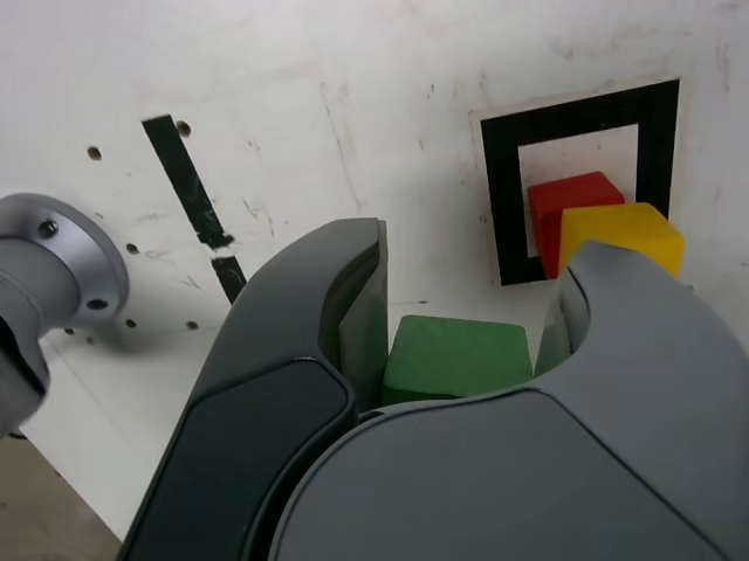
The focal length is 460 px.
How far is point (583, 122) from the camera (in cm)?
23.3
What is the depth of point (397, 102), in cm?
24.1
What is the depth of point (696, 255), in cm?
26.2
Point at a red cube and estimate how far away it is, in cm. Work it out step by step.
Position in the image: (591, 189)
Opposite edges: (536, 239), (597, 172)
Size in the image = √((597 − 536)² + (239 − 172)²) = 91 px
True size ≈ 4.8 cm
Distance = focal length × true size ÷ size in the image = 460 × 4.8 ÷ 91 = 24.3 cm
